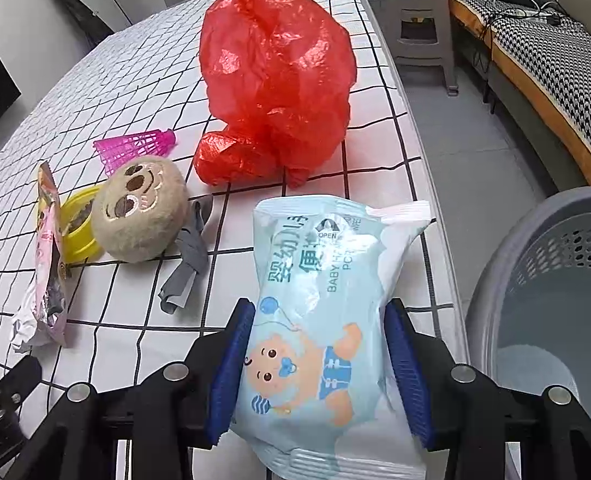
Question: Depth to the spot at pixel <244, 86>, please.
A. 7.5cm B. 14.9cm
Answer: B. 14.9cm

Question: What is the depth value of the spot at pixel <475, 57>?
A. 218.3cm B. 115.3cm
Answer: B. 115.3cm

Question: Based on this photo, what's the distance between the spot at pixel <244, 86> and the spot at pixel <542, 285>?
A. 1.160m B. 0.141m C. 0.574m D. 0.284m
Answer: D. 0.284m

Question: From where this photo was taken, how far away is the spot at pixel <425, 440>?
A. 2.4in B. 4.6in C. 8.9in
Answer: A. 2.4in

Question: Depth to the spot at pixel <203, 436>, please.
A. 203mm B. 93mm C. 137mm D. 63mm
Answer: D. 63mm

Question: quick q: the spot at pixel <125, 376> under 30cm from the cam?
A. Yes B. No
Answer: A. Yes

